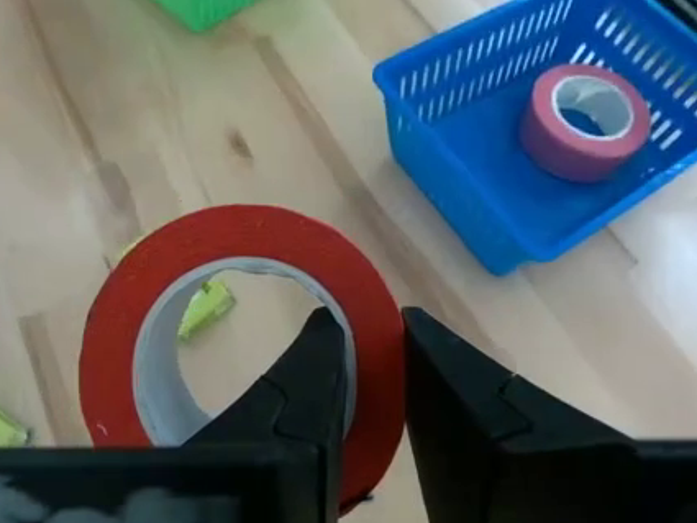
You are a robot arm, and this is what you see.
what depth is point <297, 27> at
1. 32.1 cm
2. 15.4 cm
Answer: 1
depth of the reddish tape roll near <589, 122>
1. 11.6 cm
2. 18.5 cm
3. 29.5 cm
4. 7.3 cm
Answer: 3
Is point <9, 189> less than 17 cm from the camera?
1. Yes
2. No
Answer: 2
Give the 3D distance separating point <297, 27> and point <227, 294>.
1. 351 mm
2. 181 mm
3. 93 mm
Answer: 2
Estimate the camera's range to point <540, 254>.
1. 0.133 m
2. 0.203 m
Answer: 2
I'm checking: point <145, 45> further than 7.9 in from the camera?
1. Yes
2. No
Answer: 1
